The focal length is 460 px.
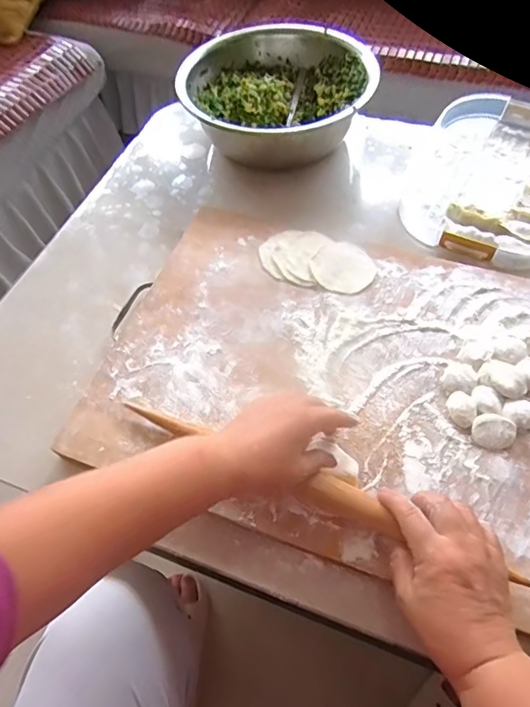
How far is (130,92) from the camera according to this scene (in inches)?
48.70

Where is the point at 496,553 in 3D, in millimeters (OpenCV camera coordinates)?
(167, 144, 333)

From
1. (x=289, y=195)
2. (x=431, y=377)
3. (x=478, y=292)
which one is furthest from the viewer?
(x=289, y=195)

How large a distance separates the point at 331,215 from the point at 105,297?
1.026 ft

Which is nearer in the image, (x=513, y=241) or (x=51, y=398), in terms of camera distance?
(x=51, y=398)

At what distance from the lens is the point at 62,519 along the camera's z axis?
261mm

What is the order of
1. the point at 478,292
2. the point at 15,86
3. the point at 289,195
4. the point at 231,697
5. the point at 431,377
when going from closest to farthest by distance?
the point at 431,377 → the point at 478,292 → the point at 289,195 → the point at 231,697 → the point at 15,86

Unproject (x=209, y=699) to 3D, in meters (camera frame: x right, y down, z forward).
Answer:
(-0.089, 0.551, 0.734)

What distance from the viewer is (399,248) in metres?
0.556

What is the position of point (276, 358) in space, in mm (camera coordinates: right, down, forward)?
(12, 5, 483)

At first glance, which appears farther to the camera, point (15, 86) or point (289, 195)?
point (15, 86)

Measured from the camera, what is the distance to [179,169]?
0.687 meters

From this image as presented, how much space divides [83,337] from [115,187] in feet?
0.873

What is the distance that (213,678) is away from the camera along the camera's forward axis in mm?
747

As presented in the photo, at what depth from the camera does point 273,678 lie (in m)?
0.746

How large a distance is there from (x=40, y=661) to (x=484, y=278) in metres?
0.570

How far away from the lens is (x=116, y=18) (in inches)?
43.30

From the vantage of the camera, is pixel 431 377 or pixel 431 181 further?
pixel 431 181

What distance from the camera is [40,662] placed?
1.246 ft

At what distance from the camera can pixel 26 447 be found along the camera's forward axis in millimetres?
463

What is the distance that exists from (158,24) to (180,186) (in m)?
0.697

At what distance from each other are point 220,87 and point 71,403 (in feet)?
1.726

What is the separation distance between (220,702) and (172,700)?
432mm
